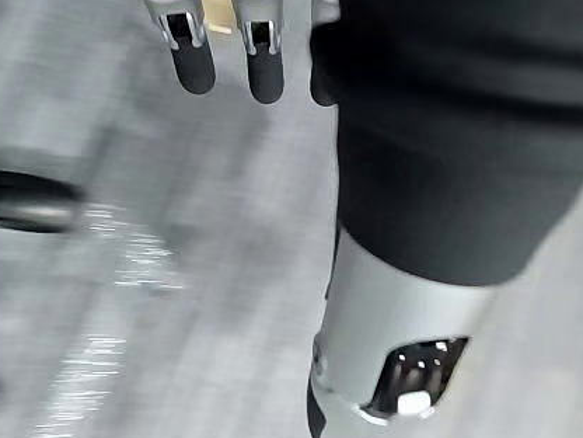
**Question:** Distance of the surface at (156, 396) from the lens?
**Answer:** 60.4 cm or so.

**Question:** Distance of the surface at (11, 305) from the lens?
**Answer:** 53.7 cm or so.

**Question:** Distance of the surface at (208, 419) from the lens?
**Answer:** 63.1 cm or so.

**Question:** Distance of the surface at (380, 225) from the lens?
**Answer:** 7.7 cm or so.

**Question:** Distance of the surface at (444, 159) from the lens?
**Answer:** 6.3 cm or so.

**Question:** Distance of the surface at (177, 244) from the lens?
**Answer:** 58.6 cm or so.

